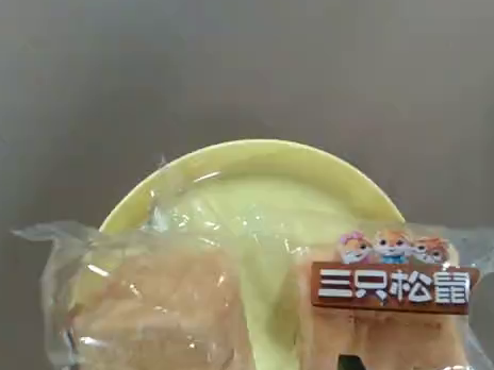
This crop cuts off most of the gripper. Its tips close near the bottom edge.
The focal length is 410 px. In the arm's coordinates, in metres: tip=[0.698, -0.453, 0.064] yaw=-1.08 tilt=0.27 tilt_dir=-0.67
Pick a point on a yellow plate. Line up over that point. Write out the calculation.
Yellow plate: pixel (284, 175)
Where the gripper would land: (218, 360)
Offset right in the picture ≈ 0.045 m
Offset up in the picture ≈ 0.076 m
Picture right, in the arm's axes = (cos(yaw), sin(yaw)) = (cos(-1.08), sin(-1.08)) = (0.471, -0.882)
Picture up, in the arm's axes = (-sin(yaw), cos(yaw)) = (0.882, 0.471)
Move = offset right × picture right + offset up × picture up = 0.045 × (0.471, -0.882) + 0.076 × (0.882, 0.471) = (0.088, -0.004) m
New position = tip + move = (0.698, -0.453) + (0.088, -0.004) = (0.786, -0.457) m
Length of the move = √(0.088² + (-0.004)²) = 0.088 m
Lined up before the move (within 0.02 m)? 0.088 ≥ 0.02, so no
